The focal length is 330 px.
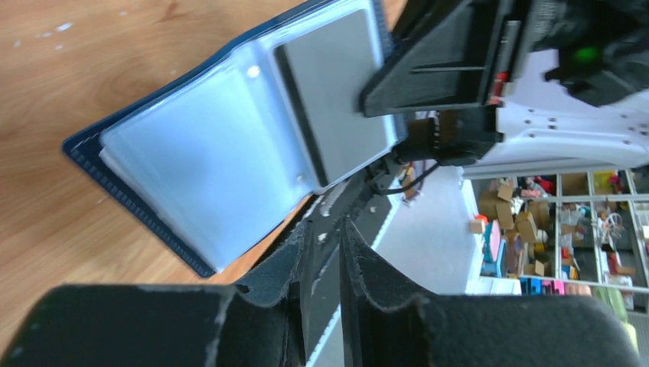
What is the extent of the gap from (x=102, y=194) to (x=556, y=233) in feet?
16.52

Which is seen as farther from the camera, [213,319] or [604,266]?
[604,266]

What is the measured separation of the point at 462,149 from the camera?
430 millimetres

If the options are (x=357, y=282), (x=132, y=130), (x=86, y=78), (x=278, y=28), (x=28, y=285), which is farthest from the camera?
(x=86, y=78)

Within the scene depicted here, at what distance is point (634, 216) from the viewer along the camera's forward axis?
3.81m

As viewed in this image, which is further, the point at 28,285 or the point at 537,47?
the point at 537,47

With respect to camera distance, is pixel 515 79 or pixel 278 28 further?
pixel 515 79

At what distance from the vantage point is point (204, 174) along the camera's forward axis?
0.478ft

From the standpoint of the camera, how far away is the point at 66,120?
19.1 cm

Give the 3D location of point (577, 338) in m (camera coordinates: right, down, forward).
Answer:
(0.024, 0.015, 0.031)

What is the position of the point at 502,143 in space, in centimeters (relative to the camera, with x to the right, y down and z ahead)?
(21.6, -5.5, 41.4)

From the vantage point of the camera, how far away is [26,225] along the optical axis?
0.17 m

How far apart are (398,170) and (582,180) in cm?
509.5

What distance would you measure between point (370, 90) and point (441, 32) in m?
0.05

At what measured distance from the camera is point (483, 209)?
13.143 feet

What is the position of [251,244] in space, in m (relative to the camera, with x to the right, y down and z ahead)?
(-0.042, 0.031, 0.178)

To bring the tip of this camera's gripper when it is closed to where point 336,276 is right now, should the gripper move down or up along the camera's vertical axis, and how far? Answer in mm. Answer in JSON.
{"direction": "down", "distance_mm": 87}

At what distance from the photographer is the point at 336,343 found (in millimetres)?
377

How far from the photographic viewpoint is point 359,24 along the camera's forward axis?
16.4 centimetres

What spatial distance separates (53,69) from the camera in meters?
0.19

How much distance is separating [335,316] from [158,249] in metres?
0.22

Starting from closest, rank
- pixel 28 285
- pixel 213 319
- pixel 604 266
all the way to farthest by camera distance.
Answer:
pixel 213 319 → pixel 28 285 → pixel 604 266

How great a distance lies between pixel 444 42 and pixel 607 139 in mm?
346

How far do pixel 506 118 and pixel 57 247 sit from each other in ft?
1.51

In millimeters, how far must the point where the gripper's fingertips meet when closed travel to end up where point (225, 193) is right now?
51

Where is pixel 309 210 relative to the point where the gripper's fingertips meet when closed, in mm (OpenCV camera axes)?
(-21, 9, 211)

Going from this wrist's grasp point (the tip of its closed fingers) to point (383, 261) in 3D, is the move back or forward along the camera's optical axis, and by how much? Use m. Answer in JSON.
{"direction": "back", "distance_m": 0.054}
